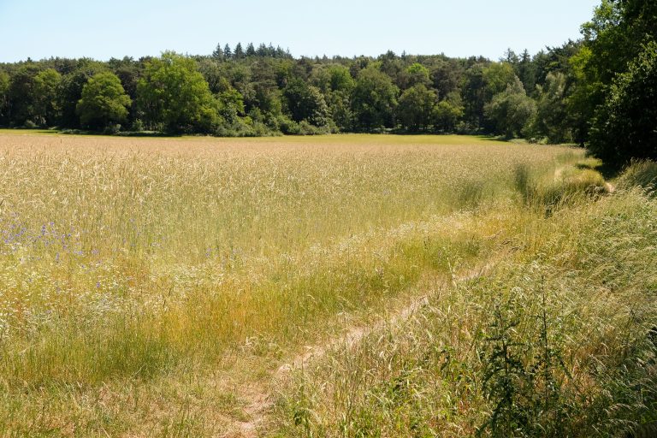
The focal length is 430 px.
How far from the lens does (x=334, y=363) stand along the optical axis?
4.48 m

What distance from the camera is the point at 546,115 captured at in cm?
6406

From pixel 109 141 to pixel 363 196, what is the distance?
29505 millimetres

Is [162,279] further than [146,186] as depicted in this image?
No

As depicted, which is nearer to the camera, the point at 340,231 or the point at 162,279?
the point at 162,279

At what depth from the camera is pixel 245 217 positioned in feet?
34.5

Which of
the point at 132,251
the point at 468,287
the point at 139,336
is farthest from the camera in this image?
the point at 132,251

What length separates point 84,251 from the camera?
7.68 metres

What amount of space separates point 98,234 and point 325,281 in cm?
450

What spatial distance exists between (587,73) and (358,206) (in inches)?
1381

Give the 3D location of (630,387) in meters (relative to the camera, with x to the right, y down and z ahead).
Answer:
(2.85, 1.59, 4.08)

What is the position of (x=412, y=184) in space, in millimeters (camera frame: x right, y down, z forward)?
(3218, -1323, 16547)

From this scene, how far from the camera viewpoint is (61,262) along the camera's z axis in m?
6.99

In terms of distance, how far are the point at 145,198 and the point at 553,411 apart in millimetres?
10152

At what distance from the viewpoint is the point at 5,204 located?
8859 mm

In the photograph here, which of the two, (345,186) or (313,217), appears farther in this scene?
(345,186)

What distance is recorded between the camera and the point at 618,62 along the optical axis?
3039cm

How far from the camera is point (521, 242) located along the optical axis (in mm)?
9570

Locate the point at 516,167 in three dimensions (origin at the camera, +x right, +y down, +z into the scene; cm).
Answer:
(1060, -292, 2445)

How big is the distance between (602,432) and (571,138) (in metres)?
69.7

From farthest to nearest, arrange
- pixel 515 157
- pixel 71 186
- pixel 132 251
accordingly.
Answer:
pixel 515 157 → pixel 71 186 → pixel 132 251

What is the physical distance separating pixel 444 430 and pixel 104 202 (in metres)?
8.91

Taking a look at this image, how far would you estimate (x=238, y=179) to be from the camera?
49.0 feet
